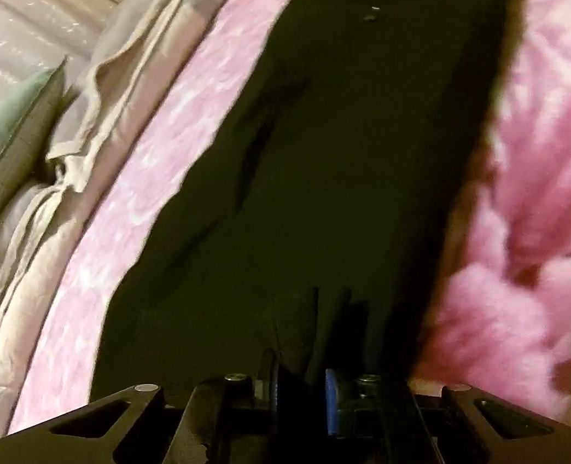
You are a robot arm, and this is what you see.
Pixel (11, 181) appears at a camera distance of 659 millimeters.
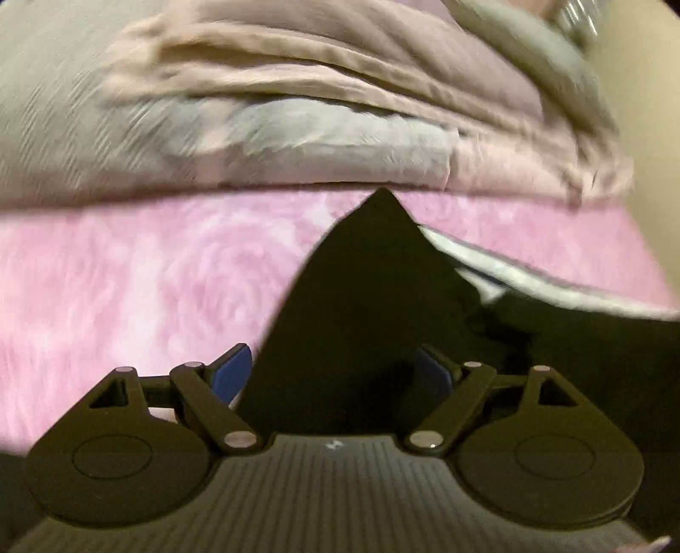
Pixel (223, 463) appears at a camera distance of 54 millimeters.
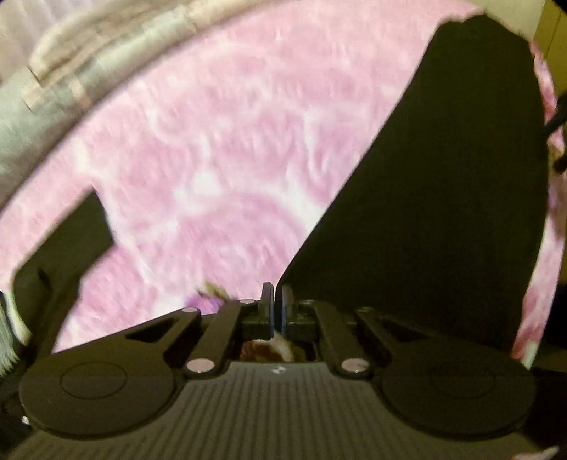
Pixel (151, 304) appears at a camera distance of 191 millimeters.
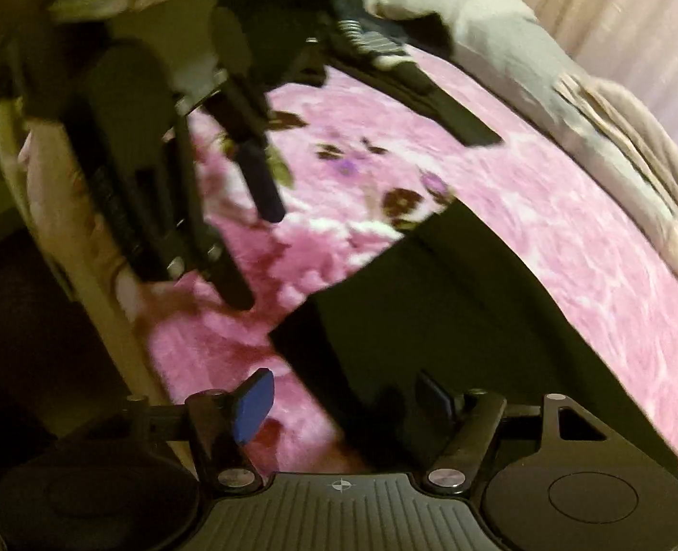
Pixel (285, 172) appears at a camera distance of 276 millimeters.
